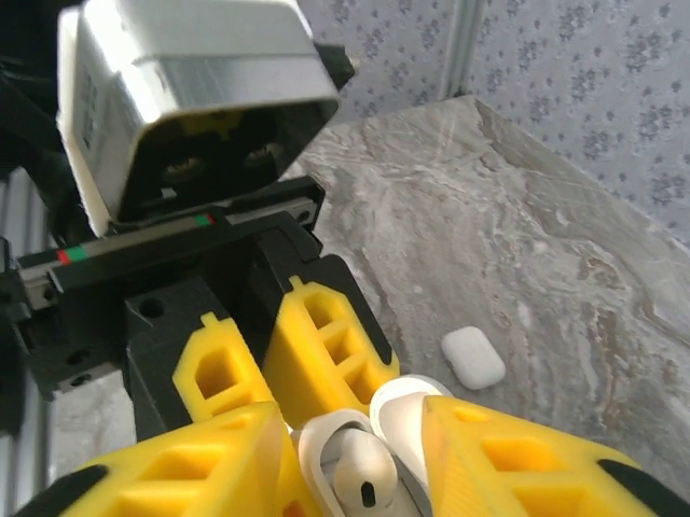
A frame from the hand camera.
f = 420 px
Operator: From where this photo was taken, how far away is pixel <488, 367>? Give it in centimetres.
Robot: 37.9
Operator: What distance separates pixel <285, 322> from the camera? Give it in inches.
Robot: 4.8
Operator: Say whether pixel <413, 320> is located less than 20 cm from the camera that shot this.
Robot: no
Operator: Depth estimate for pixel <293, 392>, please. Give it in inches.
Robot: 5.2
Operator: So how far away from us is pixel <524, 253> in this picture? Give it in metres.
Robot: 0.505
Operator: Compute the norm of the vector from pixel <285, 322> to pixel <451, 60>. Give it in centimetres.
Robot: 81.1
